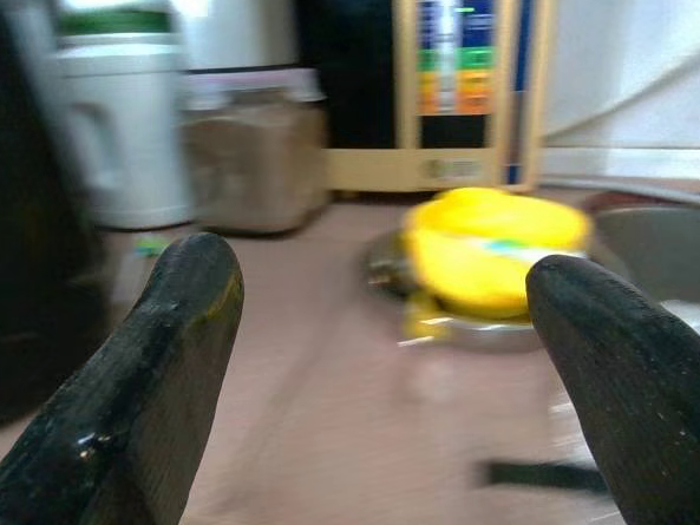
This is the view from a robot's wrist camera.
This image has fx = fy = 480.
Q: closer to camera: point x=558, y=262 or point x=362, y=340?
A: Point x=558, y=262 and point x=362, y=340 differ in depth, and the closer of them is point x=558, y=262.
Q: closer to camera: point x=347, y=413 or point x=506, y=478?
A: Point x=347, y=413 and point x=506, y=478 differ in depth, and the closer of them is point x=506, y=478.
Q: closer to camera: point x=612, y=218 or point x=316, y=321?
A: Point x=612, y=218 and point x=316, y=321 differ in depth, and the closer of them is point x=316, y=321.
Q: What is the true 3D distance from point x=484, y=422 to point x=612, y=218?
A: The vector from point x=484, y=422 to point x=612, y=218 has a length of 0.385 meters.
